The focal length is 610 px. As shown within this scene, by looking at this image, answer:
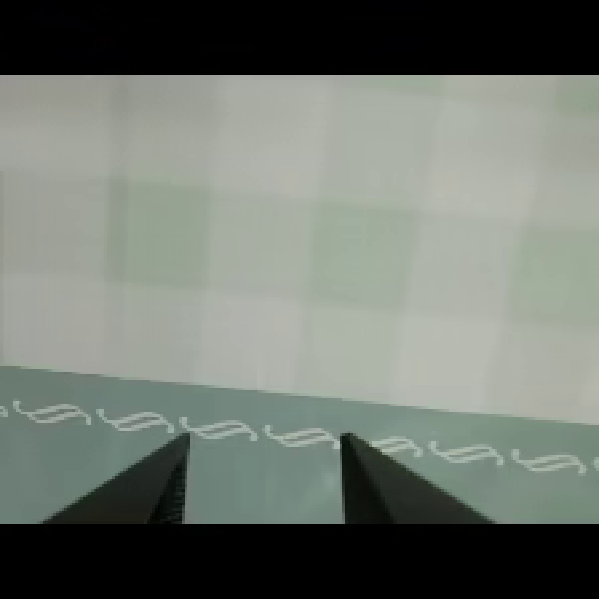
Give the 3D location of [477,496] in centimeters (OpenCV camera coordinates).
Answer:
(10.0, 7.5, 28.1)

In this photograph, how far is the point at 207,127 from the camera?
0.234m

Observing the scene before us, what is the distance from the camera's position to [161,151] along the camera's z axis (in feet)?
0.776

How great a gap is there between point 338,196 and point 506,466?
5.68 inches

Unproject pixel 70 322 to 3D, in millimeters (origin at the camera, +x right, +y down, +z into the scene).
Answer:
(-79, -4, 257)

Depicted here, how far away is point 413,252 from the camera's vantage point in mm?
248

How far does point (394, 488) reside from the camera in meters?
0.150

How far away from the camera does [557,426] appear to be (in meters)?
0.271

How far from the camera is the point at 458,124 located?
233mm

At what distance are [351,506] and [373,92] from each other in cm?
15.0

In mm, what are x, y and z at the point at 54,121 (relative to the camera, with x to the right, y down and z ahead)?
(-78, -80, 233)

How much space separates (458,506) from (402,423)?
13.2 cm

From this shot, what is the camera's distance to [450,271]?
9.86 inches

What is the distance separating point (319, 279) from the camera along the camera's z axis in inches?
9.91

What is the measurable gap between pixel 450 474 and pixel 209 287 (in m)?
0.138

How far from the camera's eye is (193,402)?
10.57 inches

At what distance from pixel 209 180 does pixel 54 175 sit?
0.060 meters

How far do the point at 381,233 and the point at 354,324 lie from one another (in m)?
0.039
